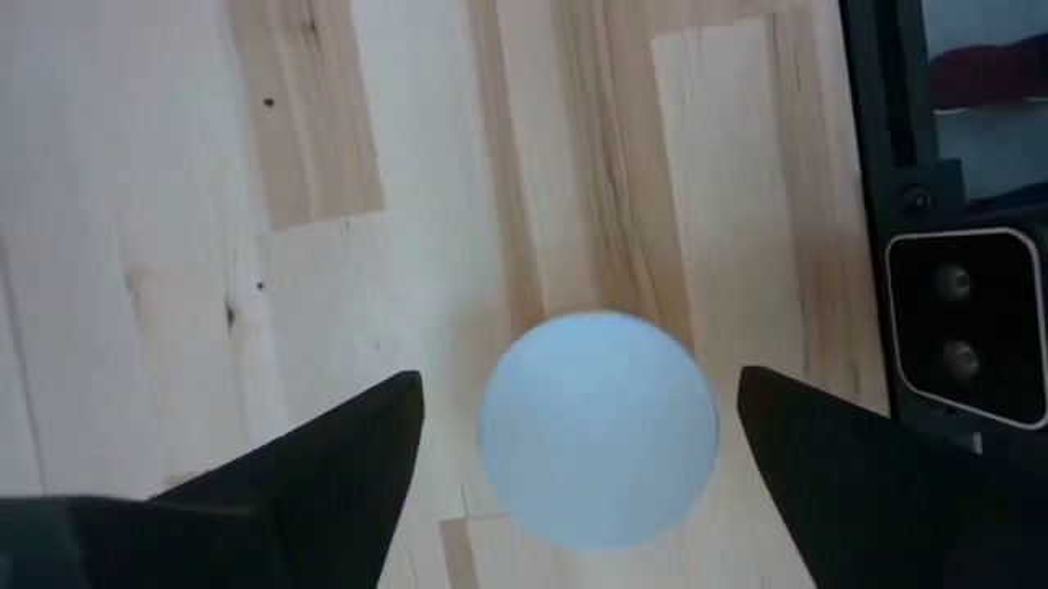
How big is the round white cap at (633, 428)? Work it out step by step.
Actual size ≈ 4.2 cm
Edge pixels: (480, 436), (718, 424)
Size in the image = √((718 - 480)² + (436 - 424)²) = 238 px
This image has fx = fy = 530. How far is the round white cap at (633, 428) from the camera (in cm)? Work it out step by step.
Depth = focal length × actual size / size in the image = 530 × 4.2 / 238 = 9.4 cm
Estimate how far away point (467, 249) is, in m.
0.162
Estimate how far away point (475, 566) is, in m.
0.168
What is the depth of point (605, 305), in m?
0.159
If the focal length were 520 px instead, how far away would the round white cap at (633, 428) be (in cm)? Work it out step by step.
Depth = focal length × actual size / size in the image = 520 × 4.2 / 238 = 9.2 cm
